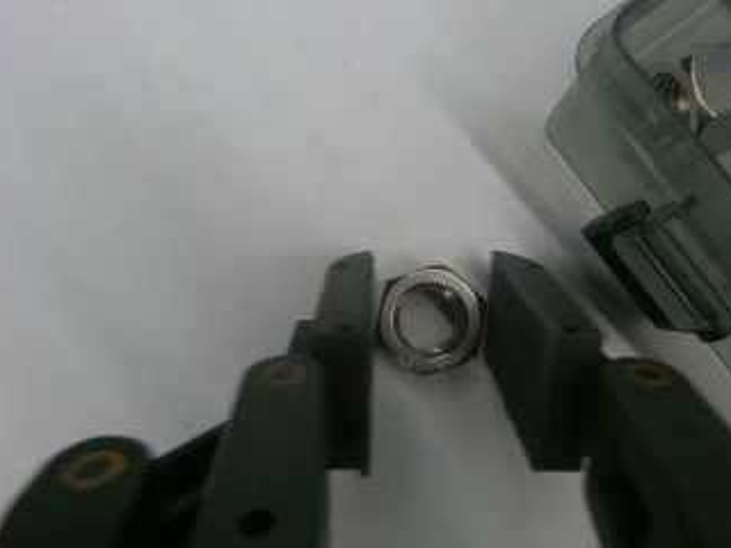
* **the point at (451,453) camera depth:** 109 mm
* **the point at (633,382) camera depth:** 64 mm
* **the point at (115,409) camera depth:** 113 mm
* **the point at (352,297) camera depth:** 81 mm
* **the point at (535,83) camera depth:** 113 mm
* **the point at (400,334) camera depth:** 97 mm
